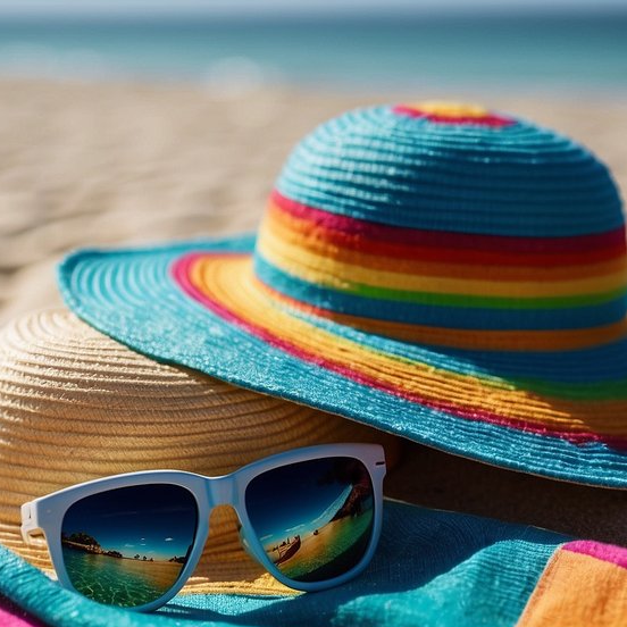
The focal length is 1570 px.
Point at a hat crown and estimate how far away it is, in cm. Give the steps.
Location: (446, 227)
Edges: (268, 211), (626, 241)
Size in pixels = √((626 − 268)² + (241 − 211)²) = 359 px
Real size ≈ 16.3 cm
Depth = focal length × real size / size in pixels = 1570 × 16.3 / 359 = 71.3 cm
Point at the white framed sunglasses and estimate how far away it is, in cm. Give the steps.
Location: (178, 504)
Edges: (26, 543), (379, 502)
Size in pixels = √((379 − 26)² + (543 − 502)²) = 355 px
Real size ≈ 14.1 cm
Depth = focal length × real size / size in pixels = 1570 × 14.1 / 355 = 62.4 cm
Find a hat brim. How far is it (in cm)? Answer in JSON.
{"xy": [484, 401], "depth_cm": 67.9}
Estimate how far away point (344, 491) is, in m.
0.646
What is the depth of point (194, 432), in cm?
65.0
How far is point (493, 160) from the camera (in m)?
0.706
